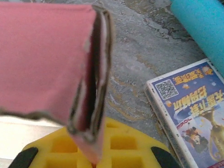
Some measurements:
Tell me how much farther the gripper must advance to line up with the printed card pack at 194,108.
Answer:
3.6 centimetres.
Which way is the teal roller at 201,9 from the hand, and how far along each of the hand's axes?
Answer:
Right by 8.9 centimetres, up by 4.7 centimetres, forward by 7.9 centimetres.
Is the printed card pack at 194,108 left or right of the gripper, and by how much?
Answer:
Right by 7.7 centimetres.
